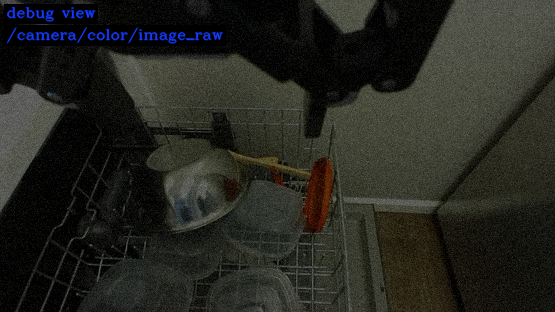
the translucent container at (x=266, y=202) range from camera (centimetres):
67.5
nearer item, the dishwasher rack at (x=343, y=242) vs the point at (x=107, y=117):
point at (x=107, y=117)
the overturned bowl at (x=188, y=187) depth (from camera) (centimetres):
64.0
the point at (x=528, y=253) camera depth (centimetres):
74.8
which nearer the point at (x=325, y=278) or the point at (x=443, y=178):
point at (x=325, y=278)
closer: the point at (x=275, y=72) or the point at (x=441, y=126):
point at (x=275, y=72)
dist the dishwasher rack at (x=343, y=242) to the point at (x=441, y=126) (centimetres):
54.4
